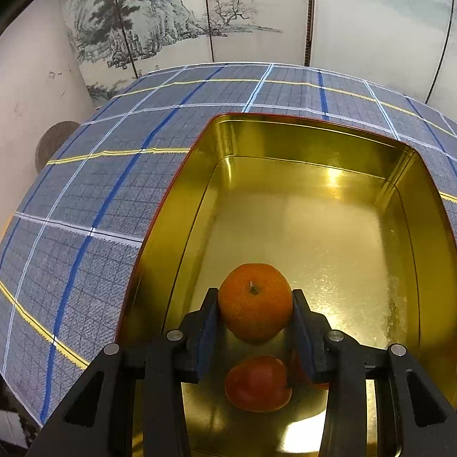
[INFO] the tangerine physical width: 4 cm.
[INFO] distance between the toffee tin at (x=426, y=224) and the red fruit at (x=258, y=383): 15 cm.
